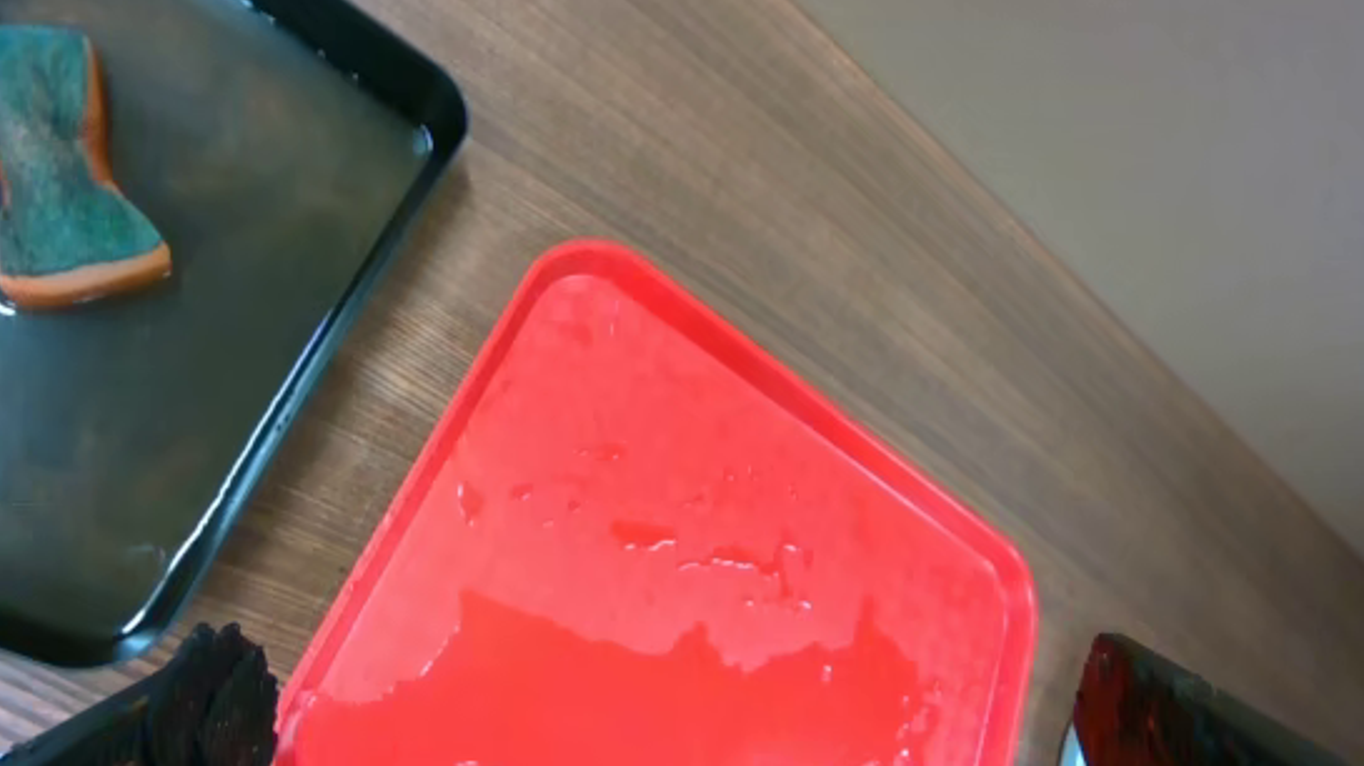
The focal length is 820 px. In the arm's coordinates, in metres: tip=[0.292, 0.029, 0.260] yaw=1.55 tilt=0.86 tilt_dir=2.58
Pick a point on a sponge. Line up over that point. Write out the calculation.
Sponge: at (8, 78)
Where the gripper would land: (312, 618)
Error right in the picture ≈ -0.122 m
Error up in the picture ≈ 0.178 m
Picture right, in the arm's axes = (cos(yaw), sin(yaw)) = (cos(1.55), sin(1.55)) = (0.021, 1.000)
Picture up, in the arm's axes = (-sin(yaw), cos(yaw)) = (-1.000, 0.021)
Move = error right × picture right + error up × picture up = -0.122 × (0.021, 1.000) + 0.178 × (-1.000, 0.021) = (-0.181, -0.118) m
New position = tip + move = (0.292, 0.029) + (-0.181, -0.118) = (0.111, -0.089) m
Length of the move = √((-0.181)² + (-0.118)²) = 0.216 m
Lined up already (within 0.02 m)? 0.216 ≥ 0.02, so no
